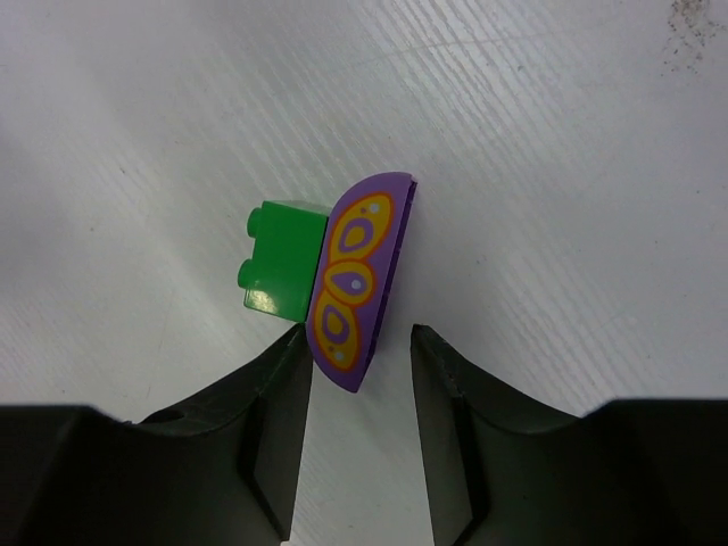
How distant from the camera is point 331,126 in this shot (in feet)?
0.484

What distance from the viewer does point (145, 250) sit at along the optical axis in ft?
0.548

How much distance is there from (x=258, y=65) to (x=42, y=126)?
0.089 metres

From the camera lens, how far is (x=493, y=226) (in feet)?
0.470

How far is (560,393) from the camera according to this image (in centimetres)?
14.8

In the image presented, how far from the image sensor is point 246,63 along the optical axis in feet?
0.490

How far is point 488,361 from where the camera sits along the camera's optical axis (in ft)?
0.493

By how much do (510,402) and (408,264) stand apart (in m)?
0.074

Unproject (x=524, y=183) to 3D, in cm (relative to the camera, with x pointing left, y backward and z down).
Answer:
(-5.2, -14.0, -2.7)

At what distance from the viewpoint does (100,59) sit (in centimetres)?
15.8

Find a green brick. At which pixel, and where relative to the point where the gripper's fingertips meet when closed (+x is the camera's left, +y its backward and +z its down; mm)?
(279,267), offset (23, 23, -22)

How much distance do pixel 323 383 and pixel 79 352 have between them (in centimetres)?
10.2

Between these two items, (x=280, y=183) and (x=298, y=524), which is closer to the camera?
(x=280, y=183)

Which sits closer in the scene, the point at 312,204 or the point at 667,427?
the point at 667,427

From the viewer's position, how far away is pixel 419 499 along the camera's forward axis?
16.3cm

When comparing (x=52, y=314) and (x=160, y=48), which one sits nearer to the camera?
(x=160, y=48)

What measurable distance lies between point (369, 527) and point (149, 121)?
6.70 inches

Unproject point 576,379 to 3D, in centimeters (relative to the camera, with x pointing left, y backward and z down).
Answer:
(-7.1, -14.6, 3.6)
